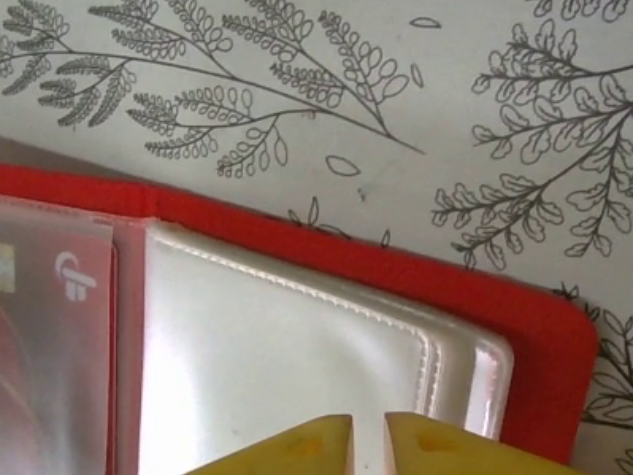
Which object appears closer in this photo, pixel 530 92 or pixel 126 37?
pixel 530 92

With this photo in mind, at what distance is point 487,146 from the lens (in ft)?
0.305

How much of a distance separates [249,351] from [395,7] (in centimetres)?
6.6

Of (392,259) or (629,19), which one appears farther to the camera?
(392,259)

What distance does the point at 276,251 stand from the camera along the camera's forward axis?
113mm

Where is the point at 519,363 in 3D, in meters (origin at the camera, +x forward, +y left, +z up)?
(0.095, -0.031, -0.019)

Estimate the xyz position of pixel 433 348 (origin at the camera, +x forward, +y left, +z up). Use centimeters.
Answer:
(9.7, -1.8, -1.7)

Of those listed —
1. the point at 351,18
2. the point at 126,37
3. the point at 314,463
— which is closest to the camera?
the point at 314,463

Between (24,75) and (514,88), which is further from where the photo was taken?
(24,75)

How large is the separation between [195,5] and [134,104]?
0.082ft

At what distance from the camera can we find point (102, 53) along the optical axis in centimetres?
12.8

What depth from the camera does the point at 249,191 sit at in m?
0.117

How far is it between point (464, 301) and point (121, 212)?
0.071 m

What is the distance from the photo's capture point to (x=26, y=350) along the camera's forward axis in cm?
14.2

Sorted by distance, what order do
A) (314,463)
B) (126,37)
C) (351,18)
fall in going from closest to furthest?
(314,463), (351,18), (126,37)

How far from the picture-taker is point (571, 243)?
9.0cm

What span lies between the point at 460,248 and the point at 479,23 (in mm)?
35

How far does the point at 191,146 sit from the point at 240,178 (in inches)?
0.50

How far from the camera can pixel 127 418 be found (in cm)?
13.8

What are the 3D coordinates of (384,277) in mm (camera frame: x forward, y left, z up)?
(104, -12, -7)

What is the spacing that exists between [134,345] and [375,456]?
5.5 cm

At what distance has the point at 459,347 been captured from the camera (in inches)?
3.75

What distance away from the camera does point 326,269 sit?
109 mm
